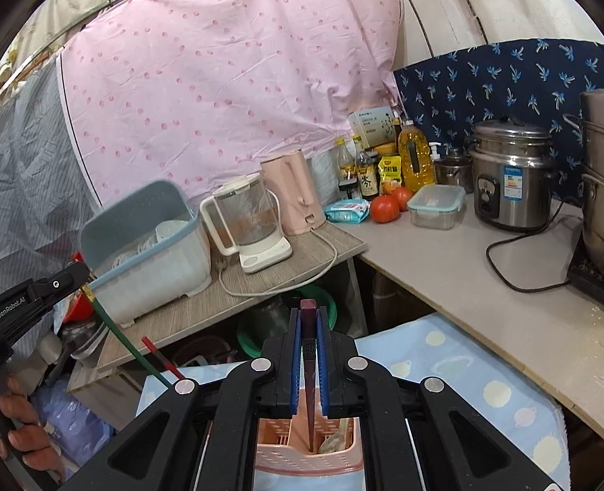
I'd like the distance from the camera to the spot at pixel (161, 356). 0.227 m.
What depth does the camera see point (480, 158) at? 0.449 m.
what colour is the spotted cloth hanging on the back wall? Pink
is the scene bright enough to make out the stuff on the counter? Yes, it's lit well enough to make out the items on the counter.
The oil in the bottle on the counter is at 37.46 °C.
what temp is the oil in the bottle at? The oil is at 37.46 °C.
How far into the scene is the basket at pixel (308, 462), counting from the camera? 0.189 m.
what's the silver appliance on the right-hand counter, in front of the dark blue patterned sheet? It looks like an electric rice cooker.
